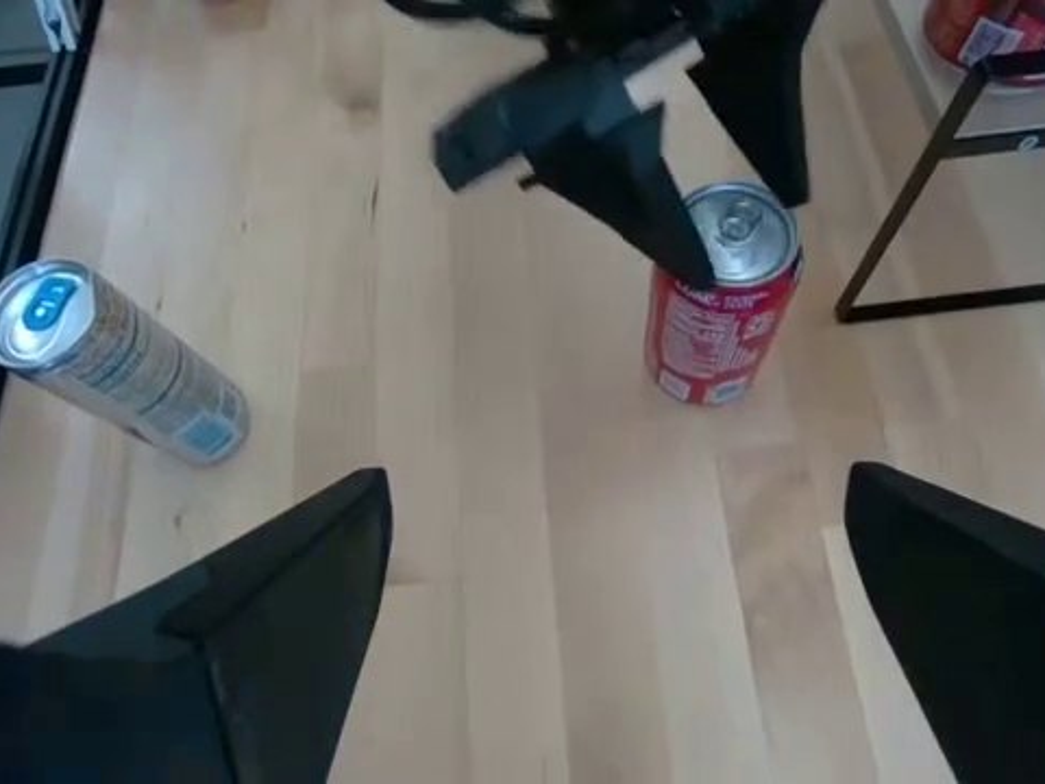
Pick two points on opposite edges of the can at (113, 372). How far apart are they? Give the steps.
Real span: about 4.9 cm
Edge pixels: (92, 412), (145, 314)
Apparent span = sqrt((145 - 92)^2 + (412 - 314)^2) = 111 px
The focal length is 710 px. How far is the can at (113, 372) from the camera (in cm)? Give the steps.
Distance from the camera = focal length * real span / apparent span = 710 * 4.9 / 111 = 31.3 cm
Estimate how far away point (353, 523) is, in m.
0.09
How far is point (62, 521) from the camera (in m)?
0.40
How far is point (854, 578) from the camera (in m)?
0.36
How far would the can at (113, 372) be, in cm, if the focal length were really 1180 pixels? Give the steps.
Distance from the camera = focal length * real span / apparent span = 1180 * 4.9 / 111 = 52.1 cm
